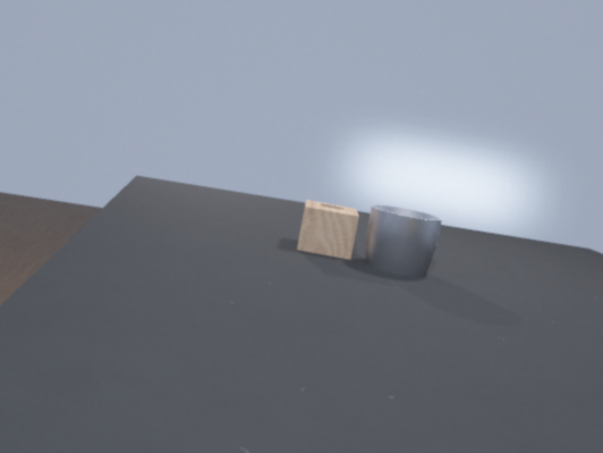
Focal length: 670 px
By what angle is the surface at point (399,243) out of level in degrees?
86
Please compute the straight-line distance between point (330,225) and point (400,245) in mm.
104
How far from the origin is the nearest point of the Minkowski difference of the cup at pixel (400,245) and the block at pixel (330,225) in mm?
15
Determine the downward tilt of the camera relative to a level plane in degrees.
9
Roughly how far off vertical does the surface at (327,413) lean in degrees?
90
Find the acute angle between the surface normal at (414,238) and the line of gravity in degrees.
88
